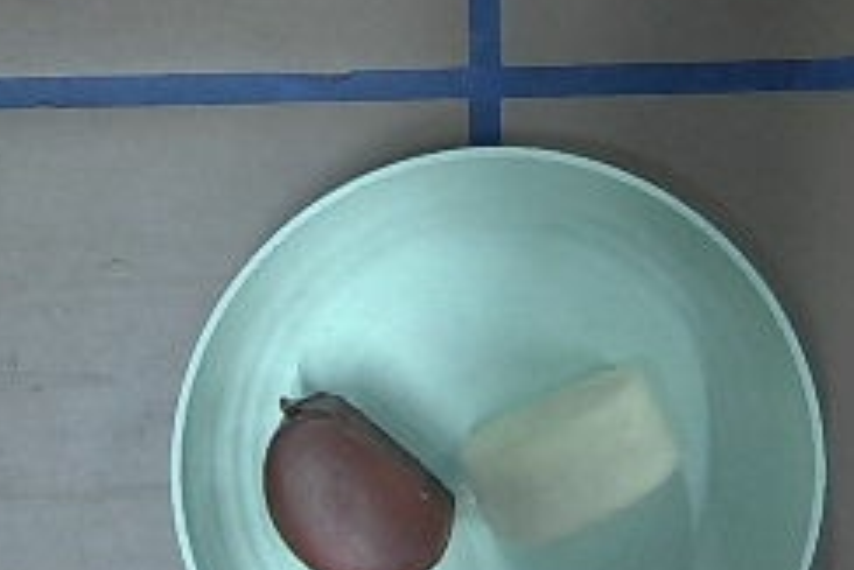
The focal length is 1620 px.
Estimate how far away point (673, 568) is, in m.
0.52
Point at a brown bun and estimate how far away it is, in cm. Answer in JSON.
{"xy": [362, 501], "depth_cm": 48.0}
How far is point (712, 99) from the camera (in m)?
0.52
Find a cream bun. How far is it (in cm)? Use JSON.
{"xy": [572, 456], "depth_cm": 48.0}
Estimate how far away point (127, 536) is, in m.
0.52
